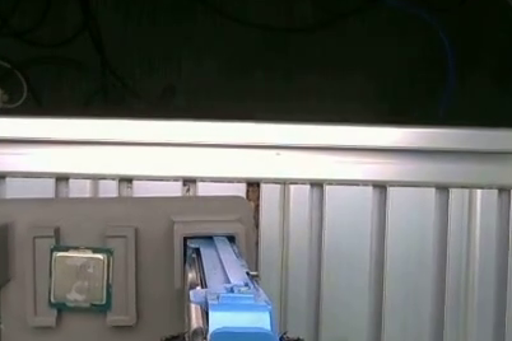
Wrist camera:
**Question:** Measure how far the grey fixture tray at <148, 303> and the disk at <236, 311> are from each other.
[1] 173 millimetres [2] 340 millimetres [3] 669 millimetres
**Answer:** 1

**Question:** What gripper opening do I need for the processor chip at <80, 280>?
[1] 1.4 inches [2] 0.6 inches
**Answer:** 1

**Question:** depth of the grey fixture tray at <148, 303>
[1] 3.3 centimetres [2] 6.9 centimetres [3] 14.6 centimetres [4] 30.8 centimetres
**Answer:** 4

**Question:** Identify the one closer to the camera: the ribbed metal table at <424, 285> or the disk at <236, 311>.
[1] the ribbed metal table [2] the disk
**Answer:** 2

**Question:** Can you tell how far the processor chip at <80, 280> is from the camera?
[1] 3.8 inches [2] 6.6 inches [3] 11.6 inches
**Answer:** 3

